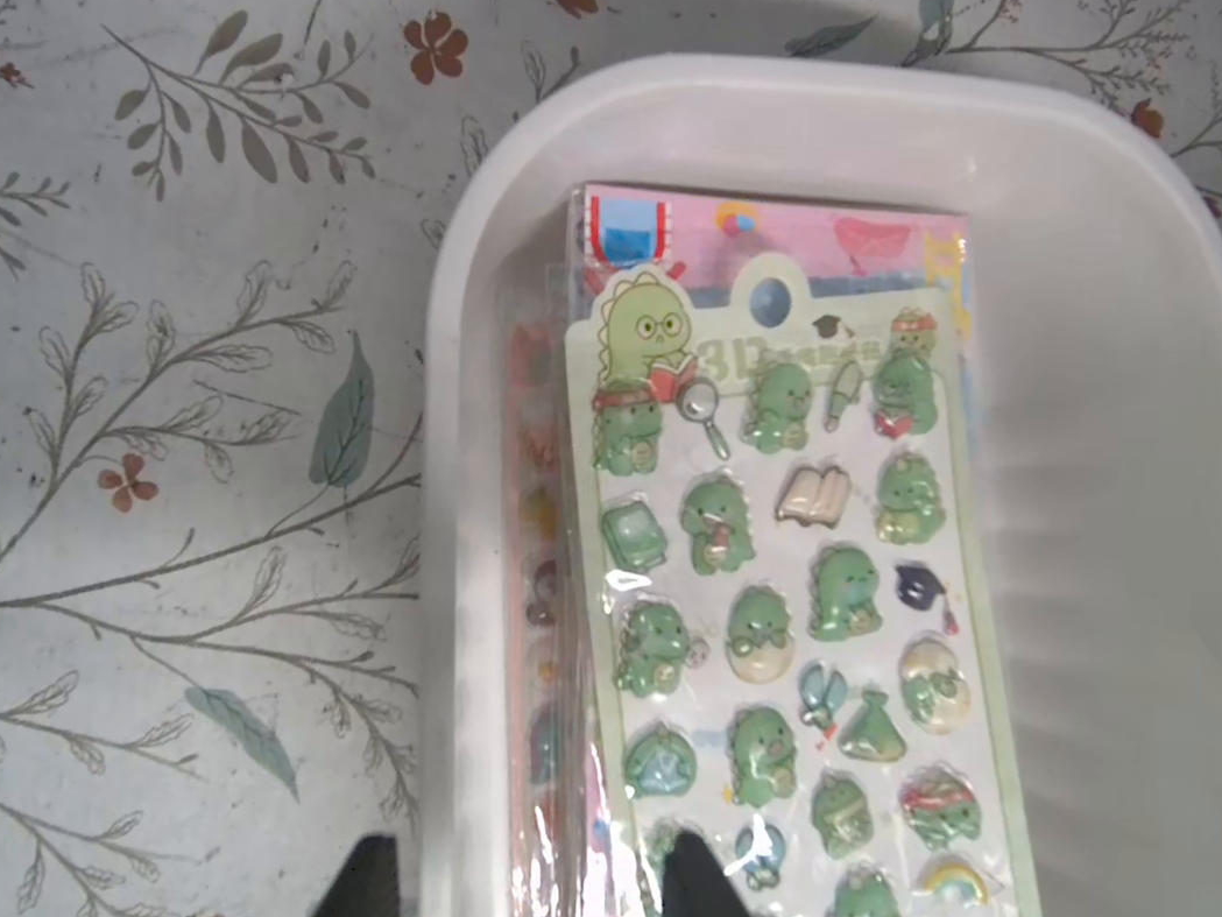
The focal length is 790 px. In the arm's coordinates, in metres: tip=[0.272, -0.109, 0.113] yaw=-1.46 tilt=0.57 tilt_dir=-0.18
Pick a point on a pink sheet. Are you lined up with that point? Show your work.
Pink sheet: pixel (775, 231)
Where the gripper would land: (453, 683)
Offset right in the picture ≈ 0.067 m
Offset up in the picture ≈ 0.096 m
Picture right, in the arm's axes = (cos(yaw), sin(yaw)) = (cos(-1.46), sin(-1.46)) = (0.111, -0.994)
Picture up, in the arm's axes = (-sin(yaw), cos(yaw)) = (0.994, 0.111)
Move = offset right · picture right + offset up · picture up = 0.067 · (0.111, -0.994) + 0.096 · (0.994, 0.111) = (0.103, -0.056) m
Target = tip + move = (0.272, -0.109) + (0.103, -0.056) = (0.375, -0.165) m
Length of the move = √(0.103² + (-0.056)²) = 0.117 m
Lined up (within 0.02 m)? 0.117 ≥ 0.02, so no
